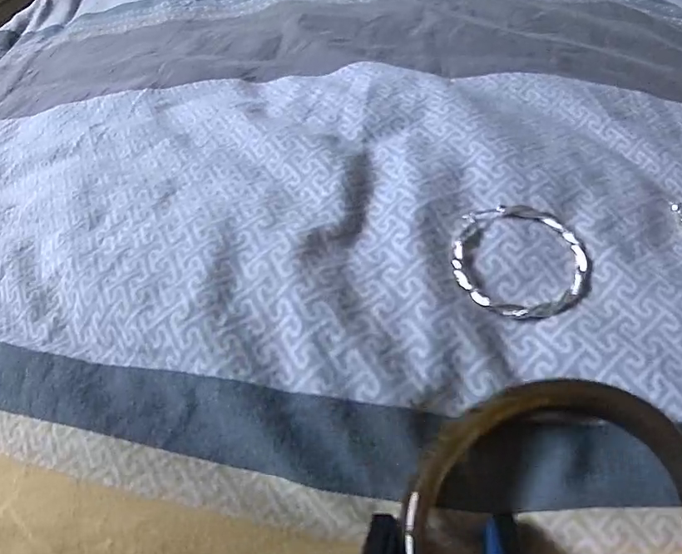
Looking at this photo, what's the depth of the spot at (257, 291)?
Somewhere near 14.7 centimeters.
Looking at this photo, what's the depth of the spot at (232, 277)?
Somewhere near 15.3 centimeters.
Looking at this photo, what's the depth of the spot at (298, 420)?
Somewhere near 11.8 centimeters.
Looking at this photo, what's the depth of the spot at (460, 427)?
Somewhere near 10.4 centimeters.
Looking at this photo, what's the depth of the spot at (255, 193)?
Somewhere near 18.1 centimeters.
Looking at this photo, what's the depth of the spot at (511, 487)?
Somewhere near 10.1 centimeters.
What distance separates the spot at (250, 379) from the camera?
12.7 centimeters or so.
